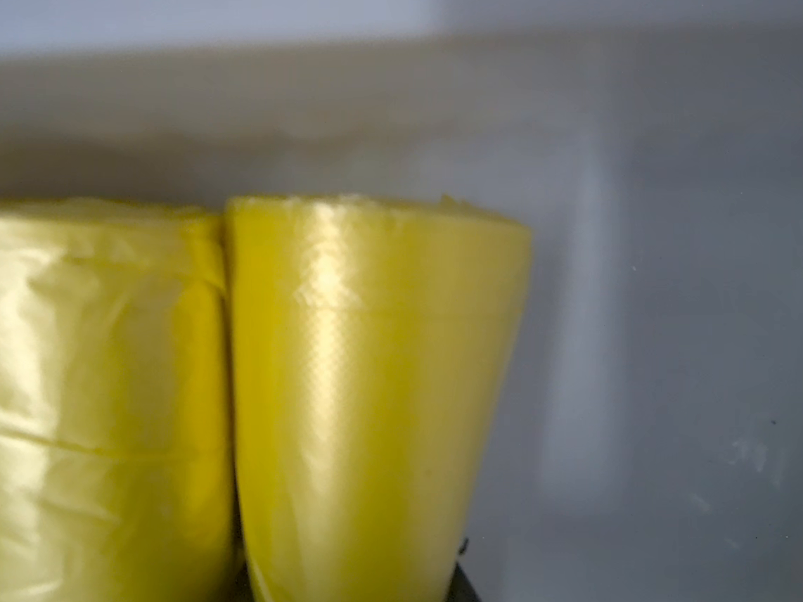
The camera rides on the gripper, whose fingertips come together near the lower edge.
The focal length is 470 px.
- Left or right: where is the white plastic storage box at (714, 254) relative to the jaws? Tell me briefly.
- Looks like right.
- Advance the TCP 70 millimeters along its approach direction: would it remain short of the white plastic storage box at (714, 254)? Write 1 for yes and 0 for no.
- 0
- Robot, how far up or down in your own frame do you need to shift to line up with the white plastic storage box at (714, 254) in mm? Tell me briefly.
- Looks like 50 millimeters up.
